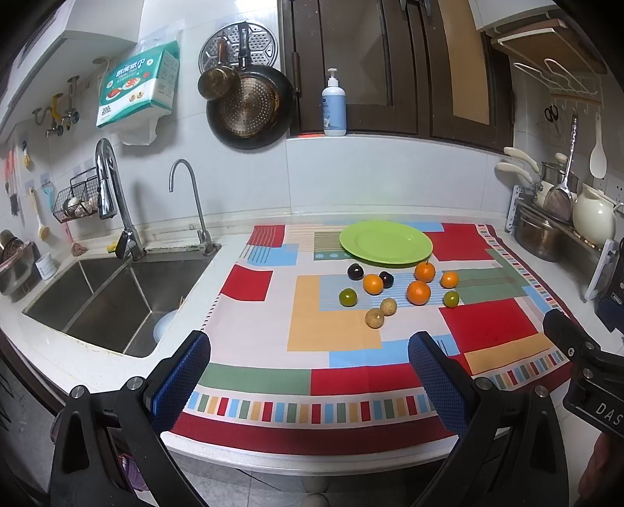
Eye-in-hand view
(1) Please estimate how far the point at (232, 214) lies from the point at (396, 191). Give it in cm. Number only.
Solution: 45.8
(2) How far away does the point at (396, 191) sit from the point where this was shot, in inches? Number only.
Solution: 23.3
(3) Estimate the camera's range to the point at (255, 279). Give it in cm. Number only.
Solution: 45.0
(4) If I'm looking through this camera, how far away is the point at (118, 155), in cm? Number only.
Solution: 52.7
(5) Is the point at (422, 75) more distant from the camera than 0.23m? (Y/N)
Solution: Y
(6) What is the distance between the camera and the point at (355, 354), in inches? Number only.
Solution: 11.4
